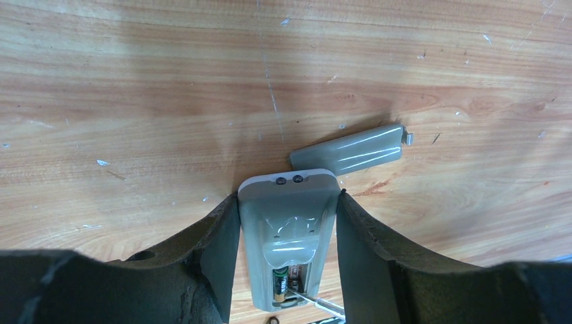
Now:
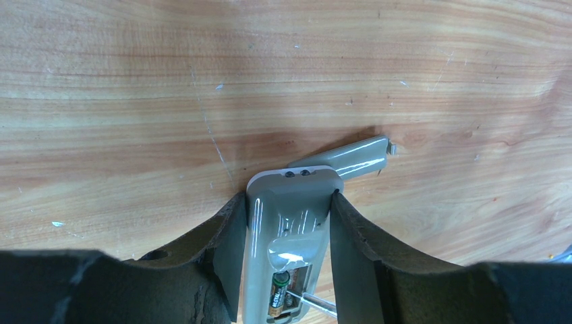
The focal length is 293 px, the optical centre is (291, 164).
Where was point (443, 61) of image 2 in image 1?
[539, 13]
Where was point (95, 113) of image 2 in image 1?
[148, 41]
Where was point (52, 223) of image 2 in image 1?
[97, 161]
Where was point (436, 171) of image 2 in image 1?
[494, 145]
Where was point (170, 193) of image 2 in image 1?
[217, 141]
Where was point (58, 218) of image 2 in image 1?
[103, 156]
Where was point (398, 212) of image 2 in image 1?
[444, 186]
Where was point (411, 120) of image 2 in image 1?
[482, 84]
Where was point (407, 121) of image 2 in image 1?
[479, 84]
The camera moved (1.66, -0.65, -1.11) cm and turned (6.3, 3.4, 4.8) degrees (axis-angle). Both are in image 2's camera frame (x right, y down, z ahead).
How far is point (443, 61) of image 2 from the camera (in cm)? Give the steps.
Match in image 1: (539, 13)
Lens distortion: small
Without the rotation = (539, 13) rotated by (-6.3, -3.4, -4.8) degrees = (489, 40)
Parallax in x = 489 - 443 = 46 px
Pixels from centre = 489 - 291 = 198 px
Depth = (focal length * move right - pixels from centre * move ahead) / parallax = (293 * 1.66 - 198 * (-1.11)) / 46 = (486.38 - (-219.78)) / 46 = 706.16 / 46 = 15.4 cm
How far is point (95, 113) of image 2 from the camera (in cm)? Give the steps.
Match in image 1: (148, 41)
Lens distortion: small
Without the rotation = (148, 41) rotated by (-6.3, -3.4, -4.8) degrees = (123, 87)
Parallax in x = 123 - 95 = 28 px
Pixels from centre = 123 - 291 = -168 px
Depth = (focal length * move right - pixels from centre * move ahead) / parallax = (293 * 1.66 - (-168) * (-1.11)) / 28 = (486.38 - 186.48) / 28 = 299.9 / 28 = 10.7 cm
